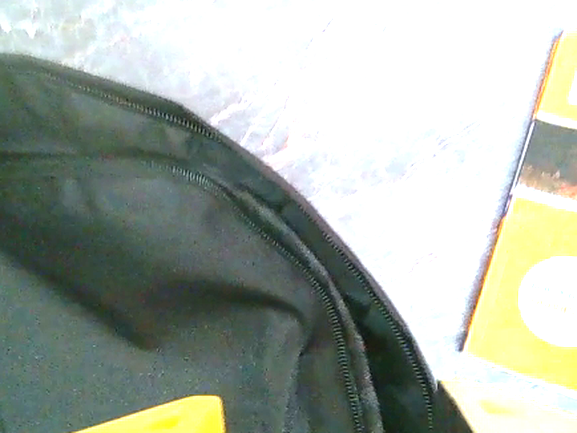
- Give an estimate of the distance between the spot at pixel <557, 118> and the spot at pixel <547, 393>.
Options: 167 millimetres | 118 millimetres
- 167 millimetres
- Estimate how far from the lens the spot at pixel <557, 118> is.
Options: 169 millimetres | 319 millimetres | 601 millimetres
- 319 millimetres
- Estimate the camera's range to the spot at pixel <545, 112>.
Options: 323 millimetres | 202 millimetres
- 323 millimetres
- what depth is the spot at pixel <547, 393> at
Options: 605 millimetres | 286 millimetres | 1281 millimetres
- 286 millimetres
